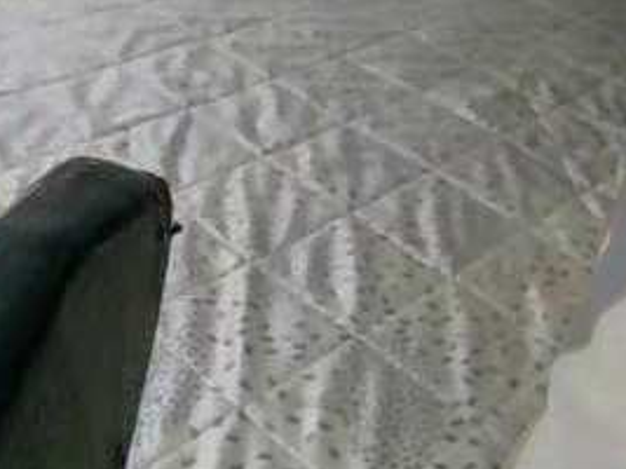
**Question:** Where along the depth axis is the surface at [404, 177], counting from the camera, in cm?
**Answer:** That's 75.6 centimeters.

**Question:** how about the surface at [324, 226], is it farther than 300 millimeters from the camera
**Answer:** Yes.

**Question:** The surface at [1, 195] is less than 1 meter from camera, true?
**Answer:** Yes.

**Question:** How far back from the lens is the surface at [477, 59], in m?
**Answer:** Roughly 0.915 meters from the viewpoint.

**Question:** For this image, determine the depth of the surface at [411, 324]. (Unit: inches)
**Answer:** It's roughly 24.8 inches from the lens.

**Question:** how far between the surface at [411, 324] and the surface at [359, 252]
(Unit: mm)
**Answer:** Estimated: 76 millimeters.

